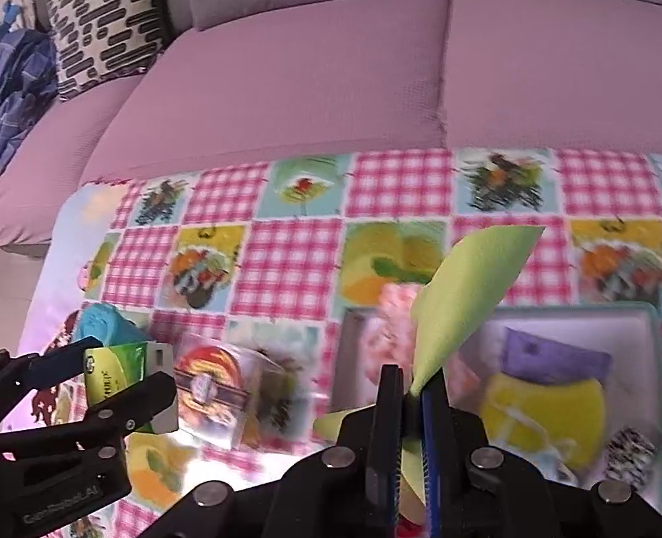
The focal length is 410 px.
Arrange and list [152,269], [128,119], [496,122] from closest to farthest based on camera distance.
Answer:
[496,122] < [152,269] < [128,119]

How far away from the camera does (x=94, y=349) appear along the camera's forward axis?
0.210 m

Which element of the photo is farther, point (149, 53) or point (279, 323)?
point (149, 53)

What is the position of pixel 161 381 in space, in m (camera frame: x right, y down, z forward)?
(-0.086, 0.054, 0.187)

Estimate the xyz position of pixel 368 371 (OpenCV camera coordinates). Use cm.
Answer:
(3.4, 9.6, 37.8)

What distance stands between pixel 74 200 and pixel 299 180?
51.3cm

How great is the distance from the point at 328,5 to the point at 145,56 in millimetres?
543

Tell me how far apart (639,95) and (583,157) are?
0.180 metres

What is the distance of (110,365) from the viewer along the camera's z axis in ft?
0.662

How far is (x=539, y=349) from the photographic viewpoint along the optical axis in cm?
31.5

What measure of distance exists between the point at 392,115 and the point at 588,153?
10.92 inches

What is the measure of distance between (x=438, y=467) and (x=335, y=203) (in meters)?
0.427

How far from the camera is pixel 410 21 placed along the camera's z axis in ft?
2.217

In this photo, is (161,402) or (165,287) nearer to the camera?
(161,402)

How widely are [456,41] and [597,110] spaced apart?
29.7 centimetres

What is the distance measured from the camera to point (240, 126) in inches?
25.37

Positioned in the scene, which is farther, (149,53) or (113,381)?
(149,53)

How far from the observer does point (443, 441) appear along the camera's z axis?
3.32 inches

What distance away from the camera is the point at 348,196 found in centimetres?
48.5

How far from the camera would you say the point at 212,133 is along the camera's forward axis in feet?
2.178

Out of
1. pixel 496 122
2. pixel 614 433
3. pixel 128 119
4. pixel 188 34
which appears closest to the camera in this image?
pixel 614 433

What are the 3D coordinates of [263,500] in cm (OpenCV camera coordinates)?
(-1.5, 4.6, 7.4)

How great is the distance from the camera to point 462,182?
0.444 metres
